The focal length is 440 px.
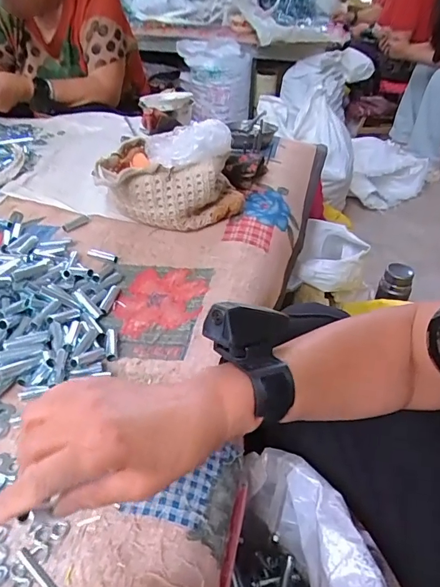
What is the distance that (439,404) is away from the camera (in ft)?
1.243

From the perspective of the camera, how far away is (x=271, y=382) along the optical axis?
30.8 centimetres

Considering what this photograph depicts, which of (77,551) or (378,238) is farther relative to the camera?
(378,238)

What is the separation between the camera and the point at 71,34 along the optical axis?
3.706ft

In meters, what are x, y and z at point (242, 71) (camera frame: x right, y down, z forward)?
(0.112, -1.089, 2.136)

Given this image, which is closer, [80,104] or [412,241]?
[80,104]

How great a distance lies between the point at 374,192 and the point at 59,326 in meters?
1.659

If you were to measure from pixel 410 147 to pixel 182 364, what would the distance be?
211.1cm

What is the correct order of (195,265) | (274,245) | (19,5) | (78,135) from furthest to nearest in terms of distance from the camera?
(19,5) → (78,135) → (274,245) → (195,265)

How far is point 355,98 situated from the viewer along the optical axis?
2.409 metres

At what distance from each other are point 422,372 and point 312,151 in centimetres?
71.3

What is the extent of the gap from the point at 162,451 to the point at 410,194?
194.9 cm

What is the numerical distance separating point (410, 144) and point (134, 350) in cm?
213.2

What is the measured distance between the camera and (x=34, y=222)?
27.09 inches

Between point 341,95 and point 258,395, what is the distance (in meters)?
2.390

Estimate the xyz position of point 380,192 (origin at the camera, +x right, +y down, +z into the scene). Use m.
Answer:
(0.681, -0.427, 1.846)

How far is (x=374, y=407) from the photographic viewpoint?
0.372m

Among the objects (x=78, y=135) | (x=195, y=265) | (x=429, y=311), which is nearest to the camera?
(x=429, y=311)

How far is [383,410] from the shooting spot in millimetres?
376

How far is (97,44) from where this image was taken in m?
1.099

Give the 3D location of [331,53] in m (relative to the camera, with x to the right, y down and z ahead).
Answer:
(0.602, -1.293, 2.353)

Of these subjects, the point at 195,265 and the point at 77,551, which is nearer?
the point at 77,551

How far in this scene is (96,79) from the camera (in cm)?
114.0
